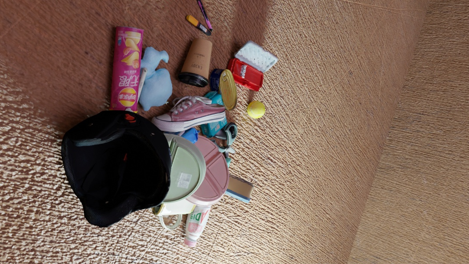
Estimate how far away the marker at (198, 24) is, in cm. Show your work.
Edges: (186, 15), (210, 35)
Real size parallel to the image plane ~ 9.4 cm
Apparent size = sqrt((210 - 186)**2 + (35 - 15)**2) = 31 px
Focal length ~ 400 px
Depth = focal length * real size / apparent size = 400 * 9.4 / 31 = 121.3 cm
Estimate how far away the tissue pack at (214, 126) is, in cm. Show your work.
Edges: (216, 91), (209, 137)
Real size parallel to the image plane ~ 15.1 cm
Apparent size = sqrt((216 - 209)**2 + (137 - 91)**2) = 47 px
Depth = focal length * real size / apparent size = 400 * 15.1 / 47 = 128.5 cm
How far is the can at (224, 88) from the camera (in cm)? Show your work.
Edges: (227, 69), (228, 110)
Real size parallel to the image plane ~ 13.6 cm
Apparent size = sqrt((228 - 227)**2 + (110 - 69)**2) = 41 px
Depth = focal length * real size / apparent size = 400 * 13.6 / 41 = 132.7 cm
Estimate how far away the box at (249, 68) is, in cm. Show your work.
Edges: (261, 47), (237, 83)
Real size parallel to the image plane ~ 15.4 cm
Apparent size = sqrt((261 - 237)**2 + (83 - 47)**2) = 43 px
Depth = focal length * real size / apparent size = 400 * 15.4 / 43 = 143.3 cm
